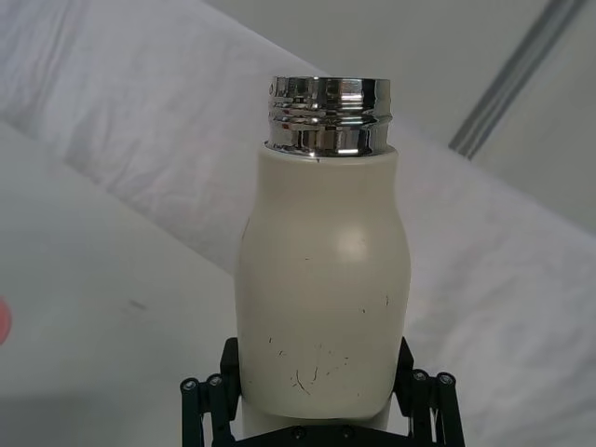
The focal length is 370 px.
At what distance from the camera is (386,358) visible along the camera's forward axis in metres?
0.141

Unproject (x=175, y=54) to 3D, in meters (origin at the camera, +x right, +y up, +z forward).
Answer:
(-0.187, 0.260, 0.540)

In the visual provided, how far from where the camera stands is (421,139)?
1.610 feet

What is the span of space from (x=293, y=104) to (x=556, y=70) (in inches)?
28.63

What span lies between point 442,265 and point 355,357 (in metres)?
0.426

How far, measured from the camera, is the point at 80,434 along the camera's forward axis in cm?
24.3

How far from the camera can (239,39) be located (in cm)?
51.6

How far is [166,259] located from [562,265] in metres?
0.533

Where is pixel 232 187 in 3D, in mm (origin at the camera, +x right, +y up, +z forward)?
(-106, 64, 562)

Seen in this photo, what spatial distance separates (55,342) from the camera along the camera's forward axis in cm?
29.2

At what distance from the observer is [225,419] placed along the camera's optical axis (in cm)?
13.9

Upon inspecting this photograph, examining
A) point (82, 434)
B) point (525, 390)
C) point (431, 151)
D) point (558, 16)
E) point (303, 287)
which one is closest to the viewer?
point (303, 287)

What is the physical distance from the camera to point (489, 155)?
67.7 cm

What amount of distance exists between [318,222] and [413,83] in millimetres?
652

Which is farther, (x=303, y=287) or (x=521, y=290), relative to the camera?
(x=521, y=290)

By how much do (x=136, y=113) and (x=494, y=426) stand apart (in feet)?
2.423

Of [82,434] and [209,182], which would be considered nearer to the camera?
[82,434]

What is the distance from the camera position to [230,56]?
0.523 m

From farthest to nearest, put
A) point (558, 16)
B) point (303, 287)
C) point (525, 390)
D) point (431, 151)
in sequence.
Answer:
point (558, 16)
point (525, 390)
point (431, 151)
point (303, 287)

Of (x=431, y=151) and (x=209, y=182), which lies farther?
(x=209, y=182)

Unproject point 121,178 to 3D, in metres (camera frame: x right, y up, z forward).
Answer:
(-0.298, 0.084, 0.602)

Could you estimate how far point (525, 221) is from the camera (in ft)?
1.603

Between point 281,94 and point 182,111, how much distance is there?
0.491m
